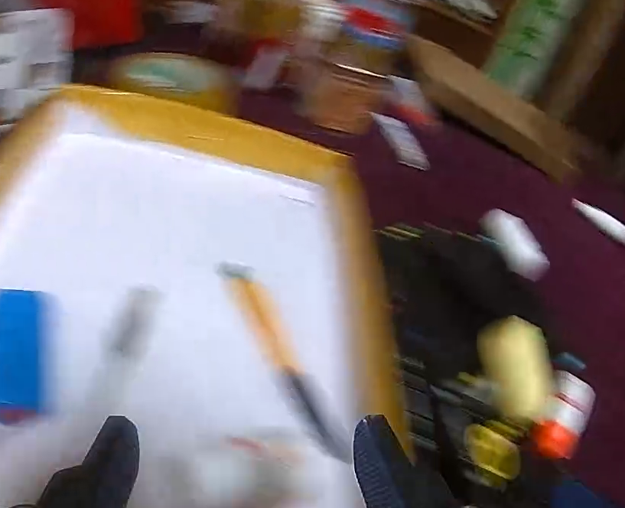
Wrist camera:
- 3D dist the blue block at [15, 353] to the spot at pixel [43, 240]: 9.1 centimeters.
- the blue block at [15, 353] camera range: 17.5 centimeters.
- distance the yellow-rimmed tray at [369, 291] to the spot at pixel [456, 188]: 29.6 centimeters.
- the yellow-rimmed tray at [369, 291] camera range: 26.8 centimeters.
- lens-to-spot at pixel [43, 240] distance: 24.4 centimeters.
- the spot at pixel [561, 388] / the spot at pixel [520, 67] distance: 141.0 centimeters.
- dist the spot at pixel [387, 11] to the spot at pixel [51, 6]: 83.5 centimeters.
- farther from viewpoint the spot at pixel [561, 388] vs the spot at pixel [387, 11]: The spot at pixel [387, 11].
